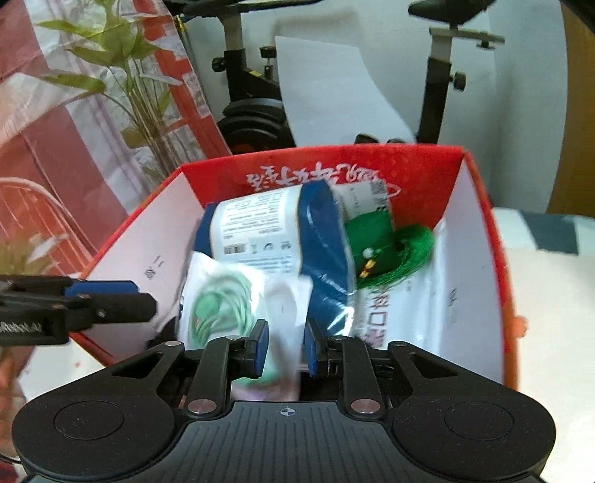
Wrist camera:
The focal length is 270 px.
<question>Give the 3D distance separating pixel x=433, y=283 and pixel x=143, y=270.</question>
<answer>Somewhere around 27.5cm.</answer>
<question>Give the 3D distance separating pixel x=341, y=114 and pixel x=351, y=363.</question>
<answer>Somewhere around 78.5cm.</answer>
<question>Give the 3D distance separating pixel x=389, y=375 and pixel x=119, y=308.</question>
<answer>Somewhere around 14.6cm.</answer>
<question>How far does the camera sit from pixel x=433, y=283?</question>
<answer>It's about 19.6cm away.</answer>
